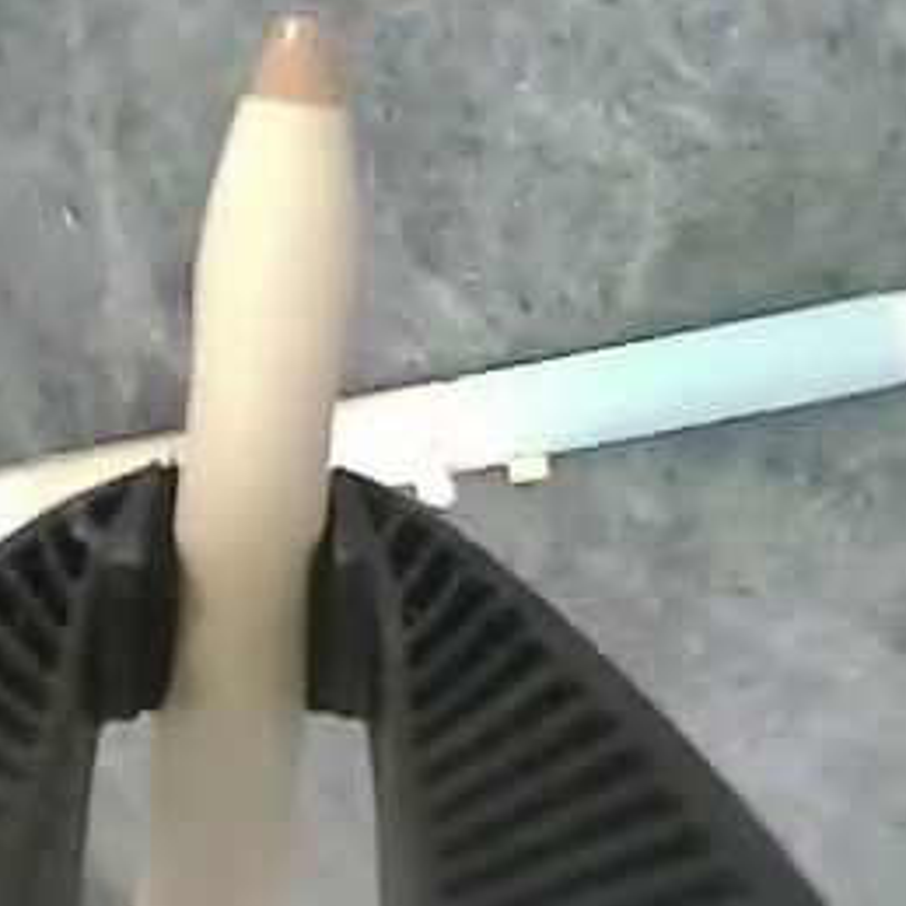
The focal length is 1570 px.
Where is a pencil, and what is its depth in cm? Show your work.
Pixel: (274, 260)
Edges: (178, 554), (307, 566)
Size in the image = sqrt((307 - 178)**2 + (566 - 554)**2) = 130 px
True size ~ 1.0 cm
Distance from the camera = focal length * true size / size in the image = 1570 * 1.0 / 130 = 12.1 cm
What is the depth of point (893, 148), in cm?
21.3
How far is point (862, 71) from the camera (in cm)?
21.3
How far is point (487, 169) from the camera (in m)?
0.214
